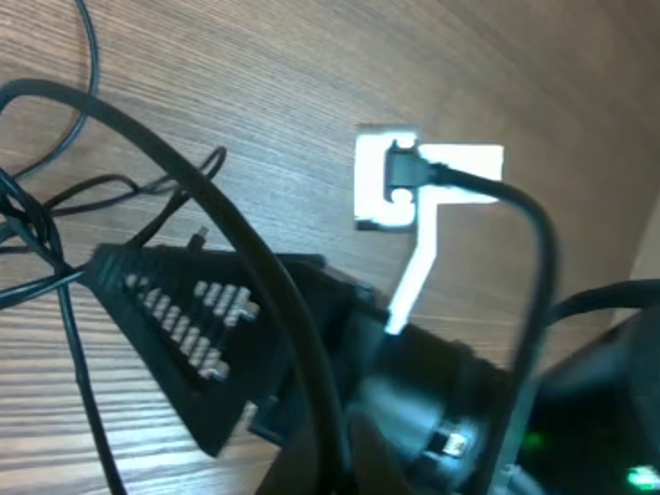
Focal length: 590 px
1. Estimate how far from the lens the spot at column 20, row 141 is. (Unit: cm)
About 31.2 cm
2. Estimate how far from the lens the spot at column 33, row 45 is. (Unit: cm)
About 30.1 cm
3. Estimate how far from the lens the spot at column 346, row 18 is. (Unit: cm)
About 41.9 cm
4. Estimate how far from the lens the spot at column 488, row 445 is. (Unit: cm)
About 19.8 cm
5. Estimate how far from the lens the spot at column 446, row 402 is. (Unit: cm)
About 20.2 cm
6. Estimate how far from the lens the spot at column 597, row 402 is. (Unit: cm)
About 15.7 cm
